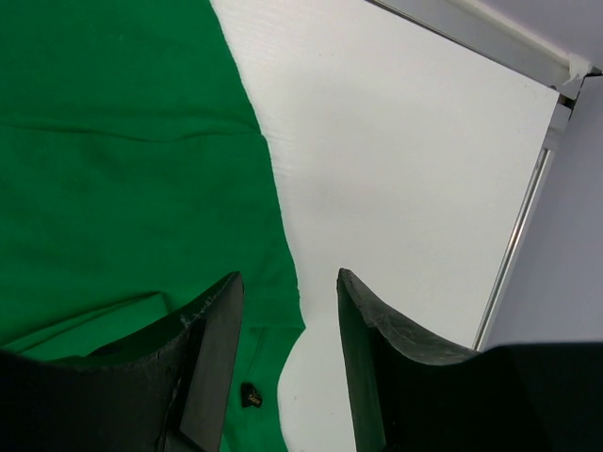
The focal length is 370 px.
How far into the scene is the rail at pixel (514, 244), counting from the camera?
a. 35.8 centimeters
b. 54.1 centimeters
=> a. 35.8 centimeters
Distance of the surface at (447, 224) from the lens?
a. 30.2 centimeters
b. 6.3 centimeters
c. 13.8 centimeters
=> a. 30.2 centimeters
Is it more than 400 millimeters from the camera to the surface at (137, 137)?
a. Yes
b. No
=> b. No
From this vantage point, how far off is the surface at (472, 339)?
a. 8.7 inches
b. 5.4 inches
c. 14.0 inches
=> c. 14.0 inches
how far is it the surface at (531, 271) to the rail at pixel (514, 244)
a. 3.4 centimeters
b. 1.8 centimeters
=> a. 3.4 centimeters
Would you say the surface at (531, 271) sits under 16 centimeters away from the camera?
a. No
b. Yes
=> a. No
